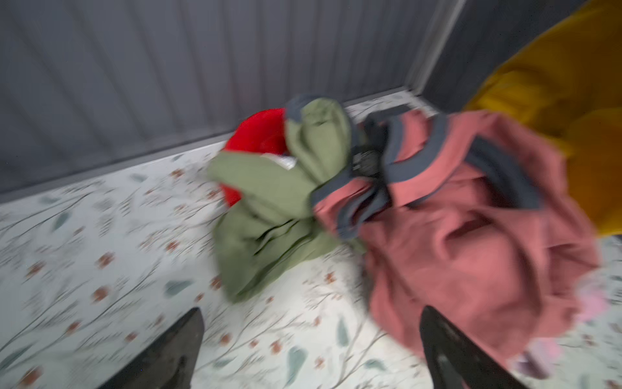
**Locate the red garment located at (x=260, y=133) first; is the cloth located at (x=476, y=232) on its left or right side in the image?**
right

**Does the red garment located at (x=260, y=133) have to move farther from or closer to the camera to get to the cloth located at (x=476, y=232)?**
closer

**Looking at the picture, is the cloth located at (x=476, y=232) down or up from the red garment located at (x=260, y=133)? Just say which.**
down

